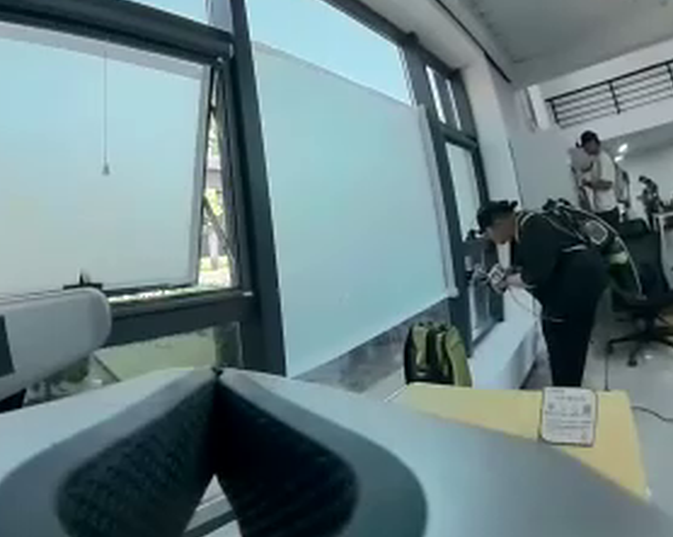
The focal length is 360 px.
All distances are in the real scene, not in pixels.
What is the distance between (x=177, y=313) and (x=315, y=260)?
2.260ft

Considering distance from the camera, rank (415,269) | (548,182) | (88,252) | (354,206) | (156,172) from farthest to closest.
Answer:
1. (548,182)
2. (415,269)
3. (354,206)
4. (156,172)
5. (88,252)

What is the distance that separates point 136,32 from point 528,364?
10.238ft

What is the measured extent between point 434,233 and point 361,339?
1.011 meters

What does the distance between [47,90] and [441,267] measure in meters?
2.295

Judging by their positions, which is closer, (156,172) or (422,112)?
(156,172)

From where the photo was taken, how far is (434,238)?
2375mm

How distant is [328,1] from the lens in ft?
5.688

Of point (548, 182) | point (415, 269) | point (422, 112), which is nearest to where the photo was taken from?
point (415, 269)

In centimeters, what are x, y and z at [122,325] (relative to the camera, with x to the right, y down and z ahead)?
(-47.3, 14.7, 74.3)

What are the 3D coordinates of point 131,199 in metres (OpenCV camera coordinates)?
(-0.583, -0.187, 0.927)

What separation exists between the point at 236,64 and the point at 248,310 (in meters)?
0.785

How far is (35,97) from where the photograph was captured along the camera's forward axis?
26.12 inches

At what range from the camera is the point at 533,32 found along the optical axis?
307.9 cm

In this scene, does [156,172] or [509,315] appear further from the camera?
[509,315]

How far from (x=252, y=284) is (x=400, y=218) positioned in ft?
3.876

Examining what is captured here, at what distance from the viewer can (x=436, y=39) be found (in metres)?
2.545

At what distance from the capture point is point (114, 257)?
35.52 inches

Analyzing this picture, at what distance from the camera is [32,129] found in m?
0.671

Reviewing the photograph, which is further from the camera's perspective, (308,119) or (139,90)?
(308,119)

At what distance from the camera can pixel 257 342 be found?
107.6cm

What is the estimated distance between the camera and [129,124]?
89.7cm

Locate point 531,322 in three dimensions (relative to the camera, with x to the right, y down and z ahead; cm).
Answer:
(153.6, 45.4, 294.6)
